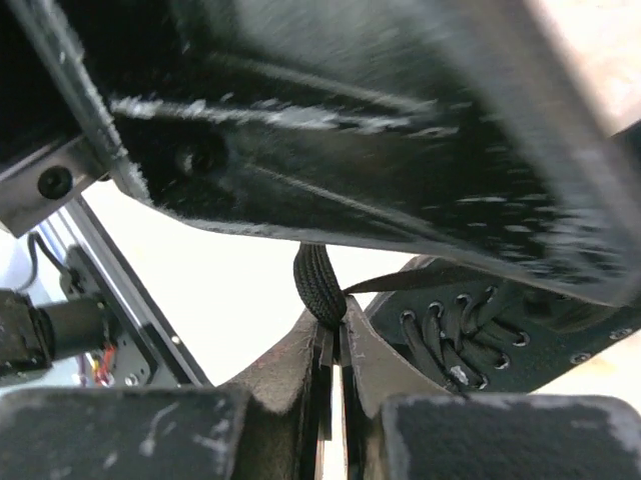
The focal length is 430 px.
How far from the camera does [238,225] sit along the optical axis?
7.6 centimetres

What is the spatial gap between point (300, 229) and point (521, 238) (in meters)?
0.035

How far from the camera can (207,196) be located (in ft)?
0.259

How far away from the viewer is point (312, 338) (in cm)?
10.1

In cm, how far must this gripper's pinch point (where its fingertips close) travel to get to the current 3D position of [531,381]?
11.0

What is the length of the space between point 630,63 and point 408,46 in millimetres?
199

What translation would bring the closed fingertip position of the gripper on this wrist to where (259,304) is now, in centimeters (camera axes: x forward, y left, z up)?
(20.6, 5.4, -3.1)

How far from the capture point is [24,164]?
0.234 ft

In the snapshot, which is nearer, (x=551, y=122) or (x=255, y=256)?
(x=551, y=122)

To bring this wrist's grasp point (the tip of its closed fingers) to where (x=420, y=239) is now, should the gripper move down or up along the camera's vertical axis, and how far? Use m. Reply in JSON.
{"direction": "up", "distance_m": 0.022}

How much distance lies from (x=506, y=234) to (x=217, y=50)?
4.9 cm

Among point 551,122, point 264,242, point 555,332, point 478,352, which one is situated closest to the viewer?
point 551,122

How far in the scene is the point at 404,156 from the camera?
2.34 inches

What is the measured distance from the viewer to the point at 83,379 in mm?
552

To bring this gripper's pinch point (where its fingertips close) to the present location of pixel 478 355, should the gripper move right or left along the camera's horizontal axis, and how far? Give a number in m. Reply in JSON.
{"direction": "right", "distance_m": 0.068}

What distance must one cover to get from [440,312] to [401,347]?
29mm

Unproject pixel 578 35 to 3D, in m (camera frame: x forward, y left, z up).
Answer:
(0.198, -0.123, 0.098)

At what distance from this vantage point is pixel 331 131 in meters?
0.064

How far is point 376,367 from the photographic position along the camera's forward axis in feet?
0.275

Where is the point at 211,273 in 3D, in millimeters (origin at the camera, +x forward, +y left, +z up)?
(388, 95, -30)

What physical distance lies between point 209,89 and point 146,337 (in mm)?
448

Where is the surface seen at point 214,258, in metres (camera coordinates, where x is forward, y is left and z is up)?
(0.383, 0.091, -0.016)

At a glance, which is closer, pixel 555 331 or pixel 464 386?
pixel 555 331

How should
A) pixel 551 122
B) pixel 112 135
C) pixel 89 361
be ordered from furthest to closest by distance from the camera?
1. pixel 89 361
2. pixel 112 135
3. pixel 551 122

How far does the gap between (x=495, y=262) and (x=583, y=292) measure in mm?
13

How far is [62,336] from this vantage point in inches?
17.65

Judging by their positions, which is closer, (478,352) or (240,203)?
(240,203)
